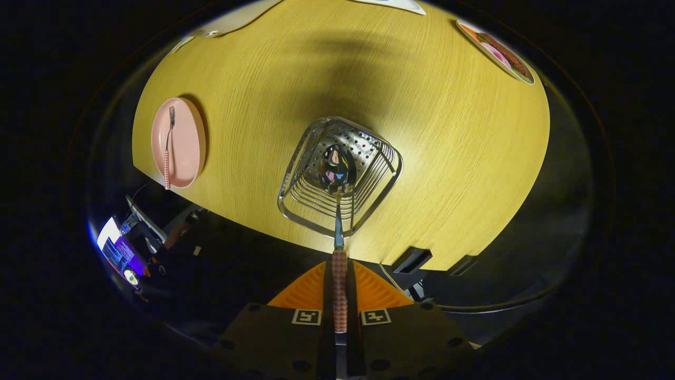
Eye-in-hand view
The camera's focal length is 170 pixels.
the point at column 255, row 189 depth: 25.0 cm
the point at column 366, row 238 depth: 27.8 cm
the point at column 225, row 191 depth: 26.0 cm
